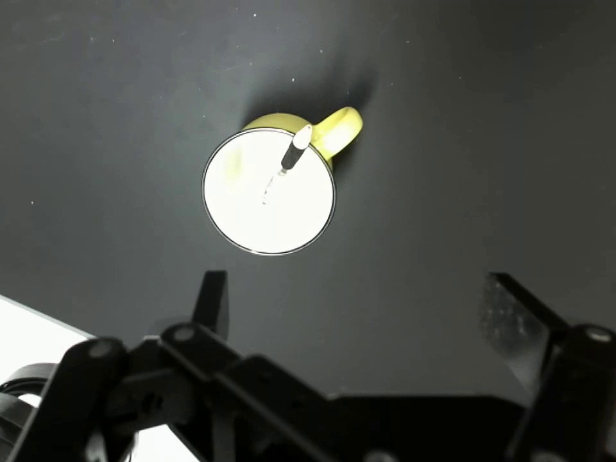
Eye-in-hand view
Let me know whether the slim pen near (294, 154) is farther from the camera than 200 millimeters. Return a boolean.
True

Work out how far the spot at pixel (571, 210) is from the camera's viewpoint.
Approximately 413 millimeters.

I'm checking: the spot at pixel (503, 206) further than 180 millimeters from the camera? Return a boolean.
True

How far from the camera would you say the spot at pixel (466, 97) is?
Approximately 381 millimeters.

The spot at pixel (212, 258) and the spot at pixel (383, 135): which of them is farther from the lens?
The spot at pixel (212, 258).

What's the depth of the spot at pixel (148, 104) in this frame?
Approximately 399 millimeters.

